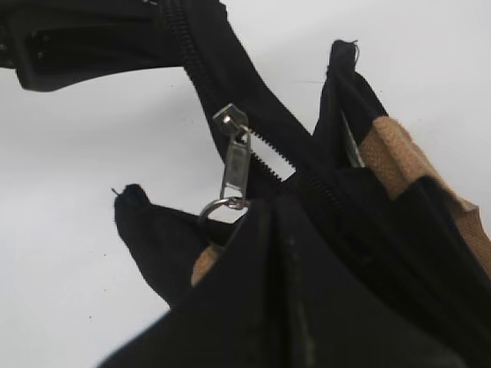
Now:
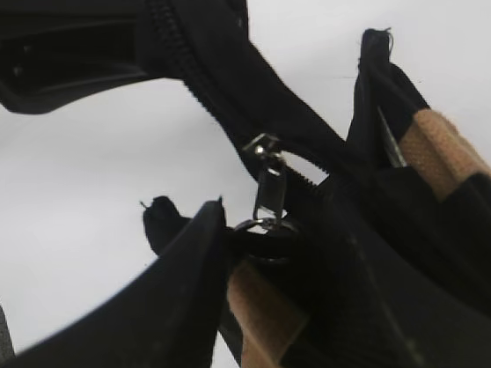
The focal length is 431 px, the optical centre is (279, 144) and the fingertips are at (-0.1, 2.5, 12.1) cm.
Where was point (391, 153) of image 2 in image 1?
[351, 154]
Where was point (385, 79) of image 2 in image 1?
[350, 86]
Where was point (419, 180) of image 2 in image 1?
[375, 180]
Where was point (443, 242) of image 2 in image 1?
[393, 236]
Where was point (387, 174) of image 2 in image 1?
[347, 173]
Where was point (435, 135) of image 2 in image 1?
[390, 139]
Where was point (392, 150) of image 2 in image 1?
[353, 151]
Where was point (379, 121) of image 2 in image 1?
[342, 124]
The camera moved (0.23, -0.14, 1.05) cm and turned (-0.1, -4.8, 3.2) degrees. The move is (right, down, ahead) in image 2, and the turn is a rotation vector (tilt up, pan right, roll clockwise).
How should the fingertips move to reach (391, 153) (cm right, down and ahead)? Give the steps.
Same point in image 1: (351, 154)
Lens distortion: small
Corrected for the turn = (351, 154) rotated by (0.1, 4.8, -3.2) degrees = (389, 148)
Disparity in y = 148 - 153 = -5 px, too small to triangulate
Estimated depth ≈ 16.7 cm
Right of the camera = (x - centre x) * depth / focal length = (391 - 279) * 16.7 / 431 = 4.3 cm
Down from the camera = (y - centre y) * depth / focal length = (153 - 144) * 16.7 / 431 = 0.3 cm
From the fingertips = (right, down, depth) - fingertips = (4.3, 0.3, 16.7) - (-0.1, 2.5, 12.1) = (4.4, -2.2, 4.6) cm
Between the fingers? no
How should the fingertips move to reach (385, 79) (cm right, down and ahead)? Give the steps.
Same point in image 1: (350, 86)
Lens distortion: small
Corrected for the turn = (350, 86) rotated by (0.1, 4.8, -3.2) degrees = (384, 79)
Disparity in x = 384 - 385 = -1 px, too small to triangulate
Estimated depth ≈ 15.0 cm
Right of the camera = (x - centre x) * depth / focal length = (385 - 279) * 15.0 / 431 = 3.7 cm
Down from the camera = (y - centre y) * depth / focal length = (79 - 144) * 15.0 / 431 = -2.3 cm
From the fingertips = (right, down, depth) - fingertips = (3.7, -2.3, 15.0) - (-0.1, 2.5, 12.1) = (3.8, -4.8, 2.9) cm
Between the fingers? no
